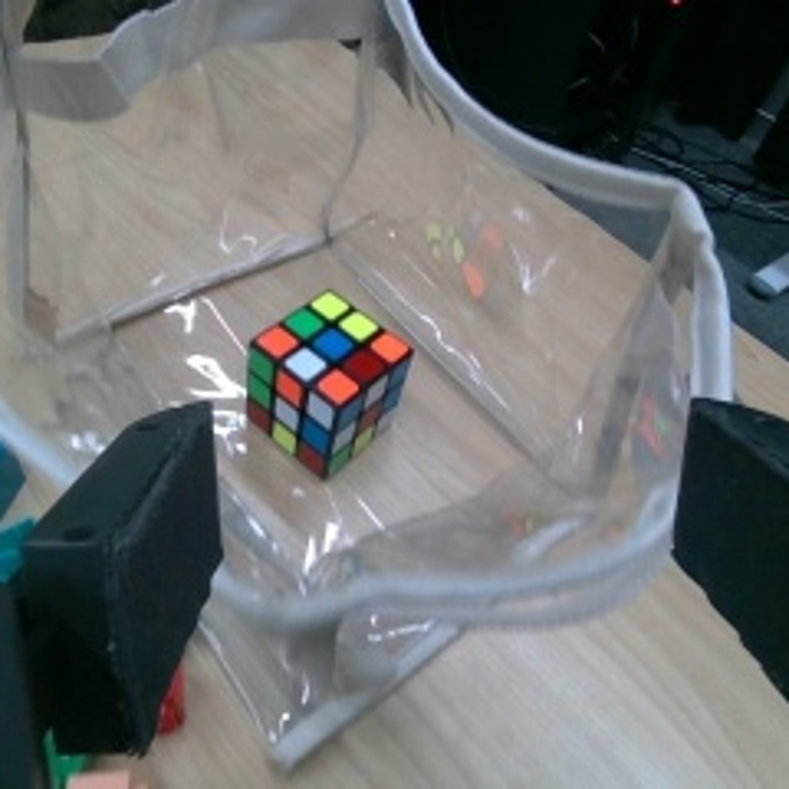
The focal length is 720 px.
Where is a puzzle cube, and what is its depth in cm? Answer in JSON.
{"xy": [327, 359], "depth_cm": 32.6}
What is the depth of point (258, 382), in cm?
34.1
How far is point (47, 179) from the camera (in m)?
0.278
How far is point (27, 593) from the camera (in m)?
0.066
